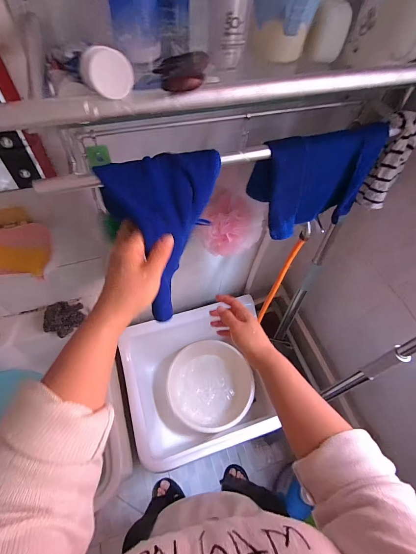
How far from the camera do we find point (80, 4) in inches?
11.89

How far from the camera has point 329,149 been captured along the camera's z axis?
408 mm

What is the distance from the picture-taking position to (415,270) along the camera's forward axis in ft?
1.96

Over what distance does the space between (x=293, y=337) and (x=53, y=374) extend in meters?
0.98

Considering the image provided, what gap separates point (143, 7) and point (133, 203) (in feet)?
0.65

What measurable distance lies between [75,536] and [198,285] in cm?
70.7

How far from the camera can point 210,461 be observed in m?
1.19

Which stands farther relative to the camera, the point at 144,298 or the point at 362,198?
the point at 362,198

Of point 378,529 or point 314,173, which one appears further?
point 314,173

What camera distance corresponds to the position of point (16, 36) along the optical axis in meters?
0.31

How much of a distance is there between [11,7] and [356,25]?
398 millimetres

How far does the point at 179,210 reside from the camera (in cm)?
33.3

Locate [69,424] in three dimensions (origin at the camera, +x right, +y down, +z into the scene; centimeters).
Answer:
(-12.6, 13.5, 24.9)

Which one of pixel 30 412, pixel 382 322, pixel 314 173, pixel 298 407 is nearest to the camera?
pixel 30 412

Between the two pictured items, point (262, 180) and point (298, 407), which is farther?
point (262, 180)

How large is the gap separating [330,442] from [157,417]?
2.741 ft

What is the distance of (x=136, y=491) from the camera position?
1092 millimetres

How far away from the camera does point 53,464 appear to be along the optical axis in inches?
9.45

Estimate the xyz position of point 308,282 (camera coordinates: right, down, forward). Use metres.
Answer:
(0.321, 0.018, 0.875)

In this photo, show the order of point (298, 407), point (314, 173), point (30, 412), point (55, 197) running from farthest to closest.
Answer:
1. point (55, 197)
2. point (314, 173)
3. point (298, 407)
4. point (30, 412)

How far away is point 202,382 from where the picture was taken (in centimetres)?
109.0

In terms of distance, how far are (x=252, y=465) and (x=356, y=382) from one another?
2.463 feet

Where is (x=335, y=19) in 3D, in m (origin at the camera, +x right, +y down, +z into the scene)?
(0.152, -0.308, 0.326)
